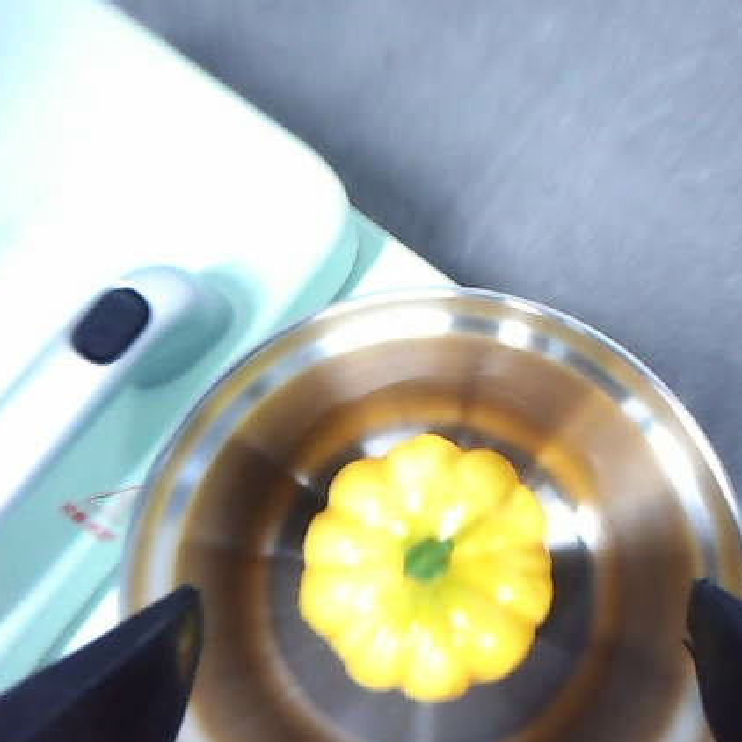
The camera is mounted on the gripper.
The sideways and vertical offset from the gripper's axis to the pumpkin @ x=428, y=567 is 5 mm left and 48 mm down.
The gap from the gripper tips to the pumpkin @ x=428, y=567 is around 103 mm.
